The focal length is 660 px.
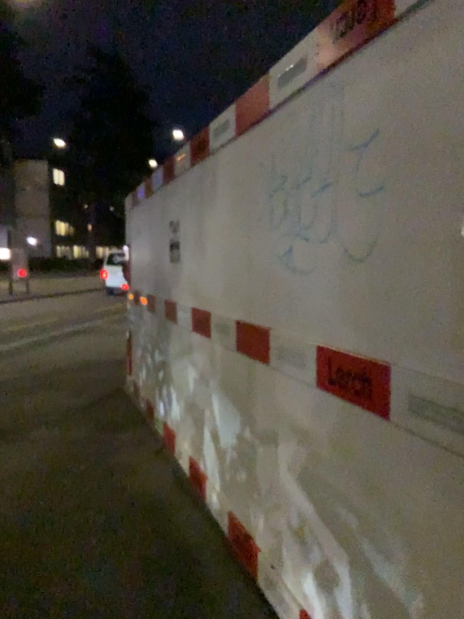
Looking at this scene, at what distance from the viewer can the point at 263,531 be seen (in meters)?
2.86

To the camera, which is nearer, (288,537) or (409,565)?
(409,565)

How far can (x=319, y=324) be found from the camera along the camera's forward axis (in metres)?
2.22

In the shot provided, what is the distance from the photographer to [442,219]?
147cm

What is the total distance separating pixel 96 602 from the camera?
270 cm

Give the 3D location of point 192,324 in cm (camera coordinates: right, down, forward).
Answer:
(-24, 9, 414)

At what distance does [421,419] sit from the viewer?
1.57 m

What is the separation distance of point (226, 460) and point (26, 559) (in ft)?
3.53

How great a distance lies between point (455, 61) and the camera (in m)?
1.42

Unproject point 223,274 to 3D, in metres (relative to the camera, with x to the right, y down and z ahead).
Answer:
(-0.04, -0.18, 3.44)

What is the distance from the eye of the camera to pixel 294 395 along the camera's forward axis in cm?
246

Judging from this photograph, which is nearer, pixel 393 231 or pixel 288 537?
pixel 393 231

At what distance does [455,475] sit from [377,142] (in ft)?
2.89

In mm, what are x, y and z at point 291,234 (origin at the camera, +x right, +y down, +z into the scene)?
(221, -277, 2460)

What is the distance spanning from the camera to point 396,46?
5.46 feet

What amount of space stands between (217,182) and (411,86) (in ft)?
6.57

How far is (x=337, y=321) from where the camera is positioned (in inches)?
81.9

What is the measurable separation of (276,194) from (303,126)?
0.37m

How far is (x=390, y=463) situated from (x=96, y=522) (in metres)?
2.24

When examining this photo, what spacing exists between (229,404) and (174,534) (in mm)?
719
